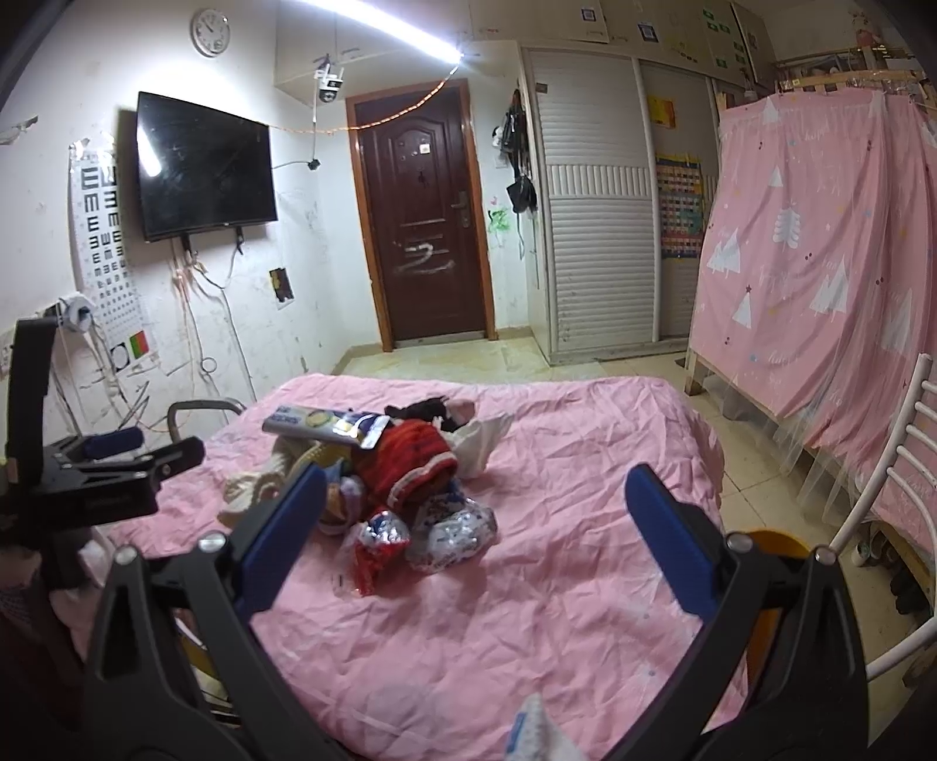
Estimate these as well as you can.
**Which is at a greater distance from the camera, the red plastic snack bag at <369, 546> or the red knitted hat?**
the red knitted hat

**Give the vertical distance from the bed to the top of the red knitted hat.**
52 mm

